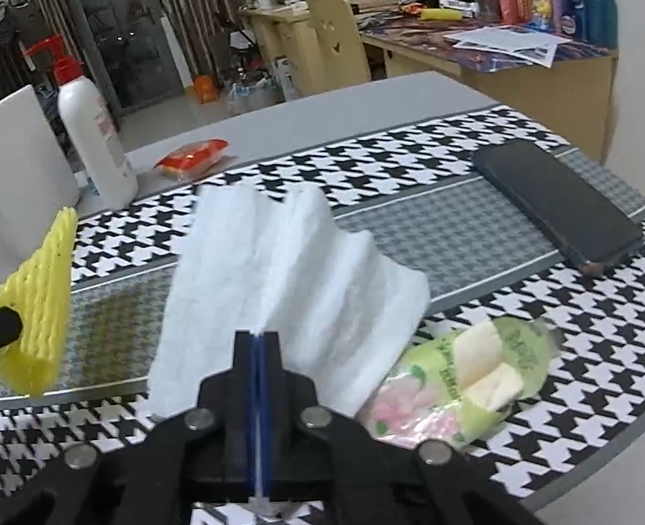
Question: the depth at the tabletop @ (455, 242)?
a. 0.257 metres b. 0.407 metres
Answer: a. 0.257 metres

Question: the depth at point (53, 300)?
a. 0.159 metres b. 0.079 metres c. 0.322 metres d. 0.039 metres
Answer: a. 0.159 metres

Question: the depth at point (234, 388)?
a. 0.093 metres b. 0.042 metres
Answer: a. 0.093 metres

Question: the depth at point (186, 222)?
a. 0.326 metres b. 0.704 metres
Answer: a. 0.326 metres

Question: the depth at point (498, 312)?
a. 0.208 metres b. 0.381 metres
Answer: a. 0.208 metres

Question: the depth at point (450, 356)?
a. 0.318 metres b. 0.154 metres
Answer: b. 0.154 metres

